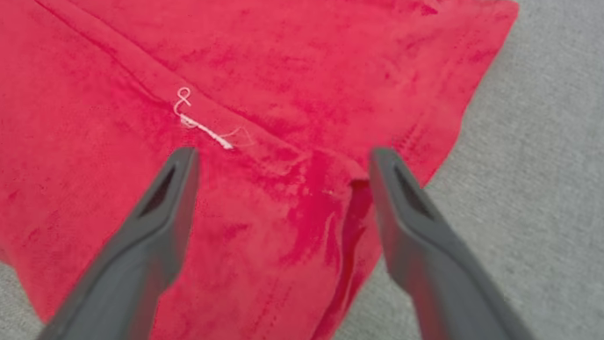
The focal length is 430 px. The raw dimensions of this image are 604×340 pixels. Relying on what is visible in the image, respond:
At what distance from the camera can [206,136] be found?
0.545 feet

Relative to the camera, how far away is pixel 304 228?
156 mm

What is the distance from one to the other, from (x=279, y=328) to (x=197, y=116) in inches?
3.26

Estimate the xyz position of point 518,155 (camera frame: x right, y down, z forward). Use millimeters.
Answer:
(98, -7, 203)

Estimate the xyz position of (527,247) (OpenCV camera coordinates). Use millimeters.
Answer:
(93, 32, 187)

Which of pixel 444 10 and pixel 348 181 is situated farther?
pixel 444 10

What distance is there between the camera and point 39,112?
0.164 meters

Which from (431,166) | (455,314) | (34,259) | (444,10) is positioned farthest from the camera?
(444,10)

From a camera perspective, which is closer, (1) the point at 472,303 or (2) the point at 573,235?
(1) the point at 472,303

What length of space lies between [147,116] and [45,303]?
75mm

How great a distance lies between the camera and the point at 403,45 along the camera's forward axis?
20.2cm

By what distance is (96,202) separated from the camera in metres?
0.155

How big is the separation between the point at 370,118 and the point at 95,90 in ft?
0.377

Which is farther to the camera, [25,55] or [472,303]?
[25,55]

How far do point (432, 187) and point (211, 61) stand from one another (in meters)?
0.111

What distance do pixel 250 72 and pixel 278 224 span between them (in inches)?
2.86

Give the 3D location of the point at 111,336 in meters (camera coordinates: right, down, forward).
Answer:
(-0.029, 0.025, 0.065)

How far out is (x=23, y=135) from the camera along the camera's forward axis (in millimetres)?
159

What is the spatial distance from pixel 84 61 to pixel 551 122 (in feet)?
0.712

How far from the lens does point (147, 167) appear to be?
0.162 metres

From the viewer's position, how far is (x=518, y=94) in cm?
21.7

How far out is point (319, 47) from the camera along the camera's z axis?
20.2cm

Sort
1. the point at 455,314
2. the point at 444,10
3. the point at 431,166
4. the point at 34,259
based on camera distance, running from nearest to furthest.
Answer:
the point at 455,314
the point at 34,259
the point at 431,166
the point at 444,10
